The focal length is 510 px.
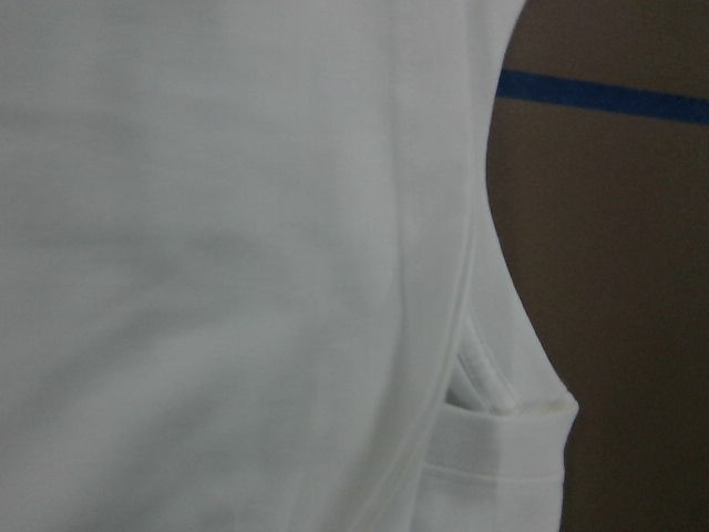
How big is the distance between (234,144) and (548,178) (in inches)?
4.14

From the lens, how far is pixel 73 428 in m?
0.131

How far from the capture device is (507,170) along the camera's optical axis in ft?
0.564

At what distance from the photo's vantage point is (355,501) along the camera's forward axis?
0.150m

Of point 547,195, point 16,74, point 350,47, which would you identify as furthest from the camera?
point 547,195

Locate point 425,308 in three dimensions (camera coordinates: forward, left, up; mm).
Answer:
(158, -22, -14)

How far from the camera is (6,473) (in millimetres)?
127

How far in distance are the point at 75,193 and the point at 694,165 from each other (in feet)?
0.686

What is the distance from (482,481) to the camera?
161mm

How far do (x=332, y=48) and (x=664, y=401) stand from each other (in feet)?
0.549

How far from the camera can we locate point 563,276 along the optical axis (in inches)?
6.92

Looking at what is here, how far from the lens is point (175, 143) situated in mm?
140

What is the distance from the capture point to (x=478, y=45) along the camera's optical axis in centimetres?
16.7

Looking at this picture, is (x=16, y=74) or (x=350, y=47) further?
(x=350, y=47)

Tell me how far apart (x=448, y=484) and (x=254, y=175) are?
11.1 centimetres

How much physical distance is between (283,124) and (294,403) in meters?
0.081

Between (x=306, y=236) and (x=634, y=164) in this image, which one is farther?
(x=634, y=164)

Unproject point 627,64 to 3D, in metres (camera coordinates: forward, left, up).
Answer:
(0.186, -0.099, 0.073)

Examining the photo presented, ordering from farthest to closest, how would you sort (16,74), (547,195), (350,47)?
(547,195)
(350,47)
(16,74)

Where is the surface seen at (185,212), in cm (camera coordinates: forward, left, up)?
(14.1, 4.7, 1.4)

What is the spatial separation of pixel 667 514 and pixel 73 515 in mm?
194

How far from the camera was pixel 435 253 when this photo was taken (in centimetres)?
16.0

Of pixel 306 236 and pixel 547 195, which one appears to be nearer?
pixel 306 236
